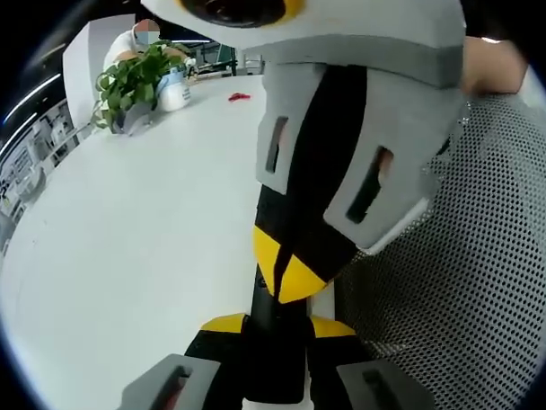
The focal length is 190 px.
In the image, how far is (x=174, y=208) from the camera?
0.214 meters

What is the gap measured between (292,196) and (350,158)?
3.6 centimetres

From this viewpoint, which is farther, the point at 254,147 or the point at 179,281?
the point at 254,147

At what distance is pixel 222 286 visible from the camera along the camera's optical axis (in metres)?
0.151

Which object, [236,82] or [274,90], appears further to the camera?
[236,82]

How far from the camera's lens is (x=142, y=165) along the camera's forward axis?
0.291 meters

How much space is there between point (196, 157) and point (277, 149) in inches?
9.38

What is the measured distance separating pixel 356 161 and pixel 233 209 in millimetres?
168

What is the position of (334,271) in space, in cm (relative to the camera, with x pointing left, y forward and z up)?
(-3.0, 8.4, -3.2)

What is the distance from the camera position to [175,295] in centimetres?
14.2

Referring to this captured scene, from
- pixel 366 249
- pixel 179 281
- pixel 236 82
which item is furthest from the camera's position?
pixel 236 82

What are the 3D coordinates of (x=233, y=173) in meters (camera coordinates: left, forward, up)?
(0.054, 0.257, 0.043)

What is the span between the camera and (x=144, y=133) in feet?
1.362

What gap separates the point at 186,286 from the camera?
14.9 cm

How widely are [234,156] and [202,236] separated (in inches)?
5.91

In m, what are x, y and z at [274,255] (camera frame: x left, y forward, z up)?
(-0.001, 0.110, -0.030)

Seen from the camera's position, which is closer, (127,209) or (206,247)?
(206,247)

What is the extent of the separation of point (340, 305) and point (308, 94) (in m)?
0.154

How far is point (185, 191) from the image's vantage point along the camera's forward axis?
233mm

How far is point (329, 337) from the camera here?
77mm

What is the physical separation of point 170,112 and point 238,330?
2.215ft

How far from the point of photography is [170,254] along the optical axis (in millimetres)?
171

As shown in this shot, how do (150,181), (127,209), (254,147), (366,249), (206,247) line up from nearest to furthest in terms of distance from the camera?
(366,249)
(206,247)
(127,209)
(150,181)
(254,147)
